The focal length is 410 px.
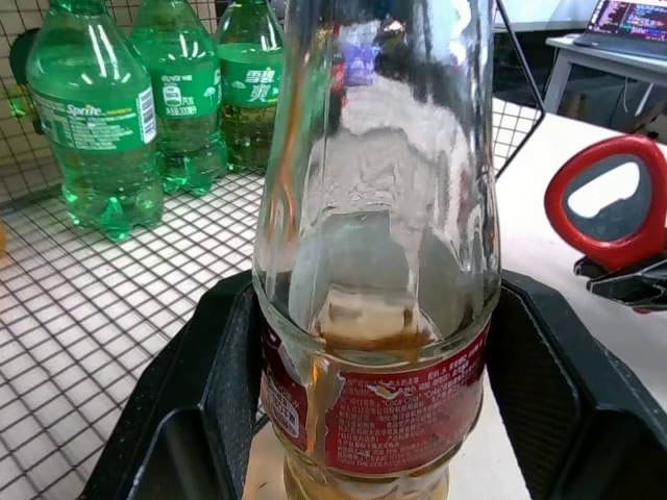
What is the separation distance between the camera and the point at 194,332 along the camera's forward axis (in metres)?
0.07

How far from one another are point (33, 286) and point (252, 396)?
0.23m

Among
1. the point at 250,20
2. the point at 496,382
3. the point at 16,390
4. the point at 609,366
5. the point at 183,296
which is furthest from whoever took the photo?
the point at 250,20

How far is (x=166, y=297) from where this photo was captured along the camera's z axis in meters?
0.24

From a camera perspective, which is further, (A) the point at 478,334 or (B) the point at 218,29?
(B) the point at 218,29

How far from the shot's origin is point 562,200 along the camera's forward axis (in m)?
0.17

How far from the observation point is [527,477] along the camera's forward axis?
0.07 m

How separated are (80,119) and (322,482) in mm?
232

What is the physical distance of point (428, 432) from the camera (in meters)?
0.08

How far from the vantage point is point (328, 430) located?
0.251ft

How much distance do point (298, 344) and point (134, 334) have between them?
0.18 m

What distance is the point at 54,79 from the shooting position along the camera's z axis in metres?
0.22

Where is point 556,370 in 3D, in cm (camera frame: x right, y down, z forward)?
(3.4, 1.8, 6.3)

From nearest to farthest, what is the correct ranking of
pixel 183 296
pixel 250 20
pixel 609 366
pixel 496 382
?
pixel 609 366 → pixel 496 382 → pixel 183 296 → pixel 250 20

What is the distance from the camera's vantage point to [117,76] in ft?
0.75

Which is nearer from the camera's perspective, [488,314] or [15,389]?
[488,314]

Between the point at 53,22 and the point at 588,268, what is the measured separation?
0.972 ft

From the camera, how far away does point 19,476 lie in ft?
0.51

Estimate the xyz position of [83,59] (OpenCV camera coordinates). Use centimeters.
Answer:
(-13.5, -10.4, 21.9)

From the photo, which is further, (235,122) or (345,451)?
(235,122)

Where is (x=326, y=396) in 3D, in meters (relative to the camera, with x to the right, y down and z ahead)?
(-0.001, 0.026, 0.073)

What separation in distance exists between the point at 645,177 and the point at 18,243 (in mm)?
355

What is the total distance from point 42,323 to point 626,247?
28.6 centimetres
